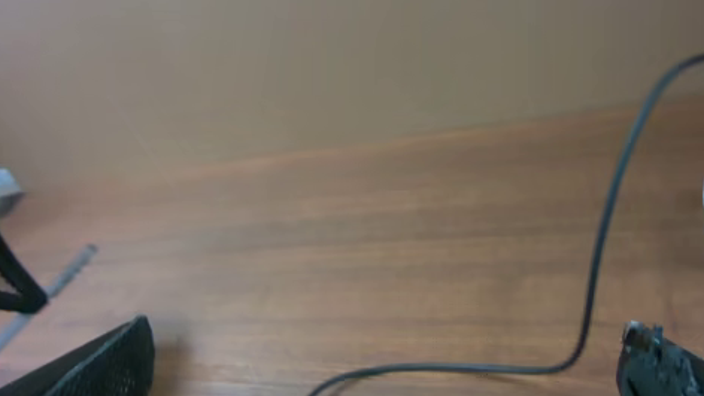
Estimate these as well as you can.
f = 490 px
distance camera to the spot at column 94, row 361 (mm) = 81
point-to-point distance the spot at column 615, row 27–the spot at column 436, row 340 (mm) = 395
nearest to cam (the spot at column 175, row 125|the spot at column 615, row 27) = spot at column 615, row 27
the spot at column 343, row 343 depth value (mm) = 354
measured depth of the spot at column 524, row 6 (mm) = 506
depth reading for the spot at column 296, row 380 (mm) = 338
